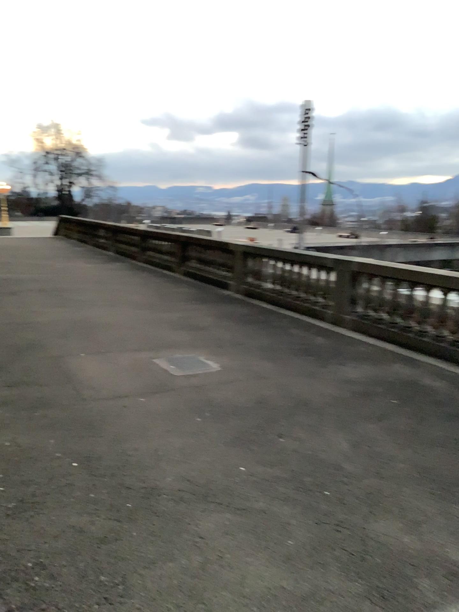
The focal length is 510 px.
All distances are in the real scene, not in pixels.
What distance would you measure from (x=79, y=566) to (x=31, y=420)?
70.1 inches

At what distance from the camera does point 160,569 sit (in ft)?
7.92

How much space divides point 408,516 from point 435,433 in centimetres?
134

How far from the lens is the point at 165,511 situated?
2.86 meters

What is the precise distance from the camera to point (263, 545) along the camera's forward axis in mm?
2627

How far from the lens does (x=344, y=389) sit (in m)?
4.98

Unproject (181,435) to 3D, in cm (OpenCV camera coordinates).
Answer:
(-35, 102, 383)

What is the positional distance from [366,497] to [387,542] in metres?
0.43

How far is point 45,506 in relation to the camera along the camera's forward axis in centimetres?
284

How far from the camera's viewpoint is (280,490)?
3.15 m

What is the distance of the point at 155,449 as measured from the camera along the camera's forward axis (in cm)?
358

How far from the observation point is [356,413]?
442 cm

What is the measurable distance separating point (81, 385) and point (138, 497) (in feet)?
6.57

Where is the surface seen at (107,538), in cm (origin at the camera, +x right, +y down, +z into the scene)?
(-62, 122, 261)

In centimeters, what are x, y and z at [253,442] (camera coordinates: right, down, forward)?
(18, 106, 378)

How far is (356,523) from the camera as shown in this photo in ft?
9.39
